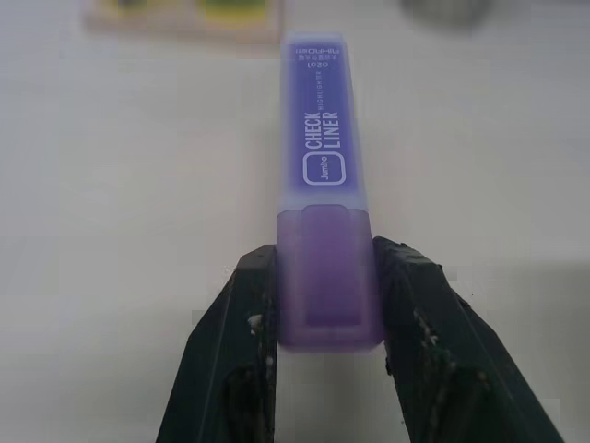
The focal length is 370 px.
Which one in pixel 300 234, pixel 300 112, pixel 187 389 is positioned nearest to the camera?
pixel 187 389

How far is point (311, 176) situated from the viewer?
0.330 ft

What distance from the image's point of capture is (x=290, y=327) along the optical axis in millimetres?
83

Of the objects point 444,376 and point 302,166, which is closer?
point 444,376

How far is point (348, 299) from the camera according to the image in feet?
0.276

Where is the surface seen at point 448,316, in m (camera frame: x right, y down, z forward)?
(0.027, 0.016, 0.064)

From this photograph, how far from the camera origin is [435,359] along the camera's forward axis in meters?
0.061

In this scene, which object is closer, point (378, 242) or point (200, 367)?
point (200, 367)

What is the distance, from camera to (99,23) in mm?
237

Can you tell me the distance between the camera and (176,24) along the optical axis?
0.771ft

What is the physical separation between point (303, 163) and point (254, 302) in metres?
0.048

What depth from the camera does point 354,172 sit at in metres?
0.102

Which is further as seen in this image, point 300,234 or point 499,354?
point 300,234

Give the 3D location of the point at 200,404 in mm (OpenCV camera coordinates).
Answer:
(-14, 27, 54)

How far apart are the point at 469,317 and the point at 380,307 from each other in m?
0.023

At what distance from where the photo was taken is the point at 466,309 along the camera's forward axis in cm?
6.7

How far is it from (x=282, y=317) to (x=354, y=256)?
0.88 inches

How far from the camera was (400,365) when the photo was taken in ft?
0.245

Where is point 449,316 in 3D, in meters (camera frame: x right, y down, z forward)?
(0.027, 0.016, 0.064)

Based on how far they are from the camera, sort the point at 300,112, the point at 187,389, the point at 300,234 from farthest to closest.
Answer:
1. the point at 300,112
2. the point at 300,234
3. the point at 187,389

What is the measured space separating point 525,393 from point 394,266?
3.2 cm
